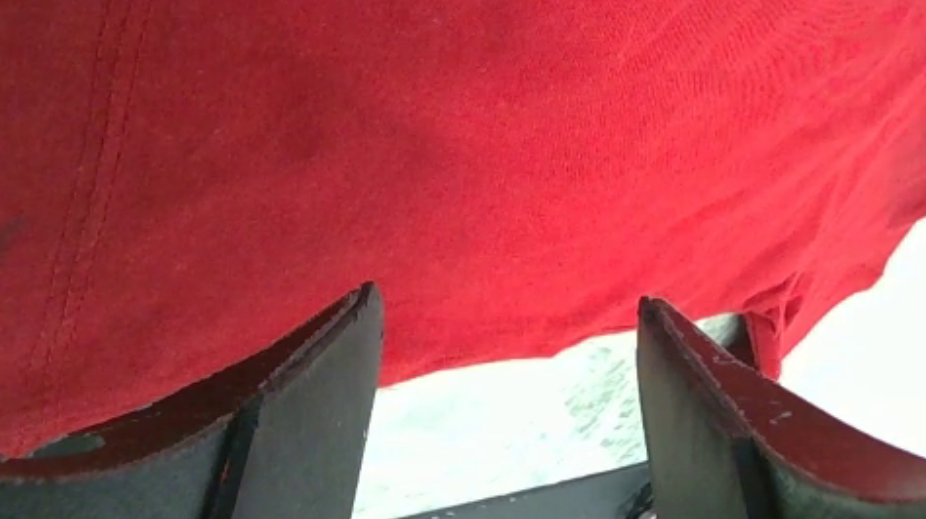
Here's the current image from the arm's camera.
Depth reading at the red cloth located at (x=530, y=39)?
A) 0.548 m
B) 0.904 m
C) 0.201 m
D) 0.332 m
C)
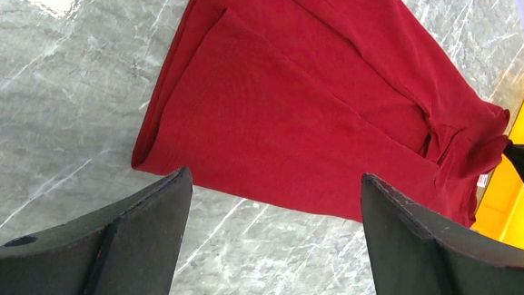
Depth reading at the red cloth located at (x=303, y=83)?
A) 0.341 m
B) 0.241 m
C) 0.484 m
A)
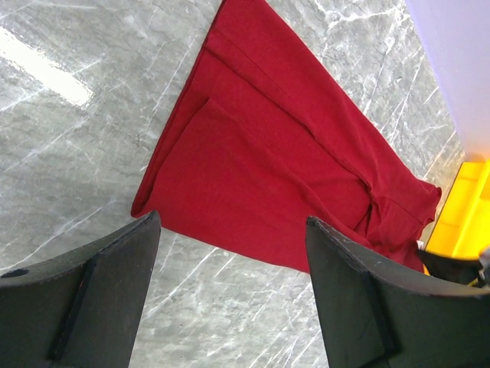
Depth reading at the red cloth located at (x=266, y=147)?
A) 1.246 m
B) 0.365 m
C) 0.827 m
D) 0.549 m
B)
